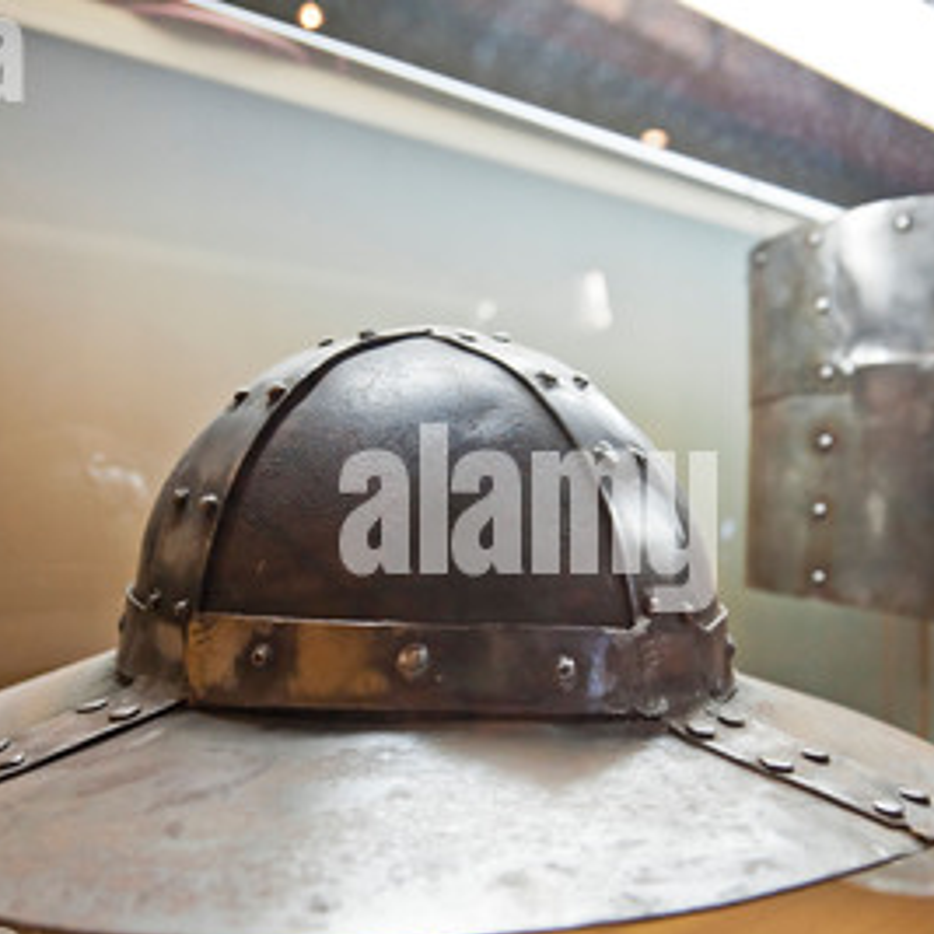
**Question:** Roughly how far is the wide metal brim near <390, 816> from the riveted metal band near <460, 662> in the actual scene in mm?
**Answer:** 66

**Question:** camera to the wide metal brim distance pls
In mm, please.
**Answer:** 354

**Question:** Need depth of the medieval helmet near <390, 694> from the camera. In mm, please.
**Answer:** 398

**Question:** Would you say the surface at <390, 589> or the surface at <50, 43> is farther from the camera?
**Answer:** surface at <50, 43>

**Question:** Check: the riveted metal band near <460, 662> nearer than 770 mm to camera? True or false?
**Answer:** True.

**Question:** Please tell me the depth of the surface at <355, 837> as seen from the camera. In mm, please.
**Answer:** 345

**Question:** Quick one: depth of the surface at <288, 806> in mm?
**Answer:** 359

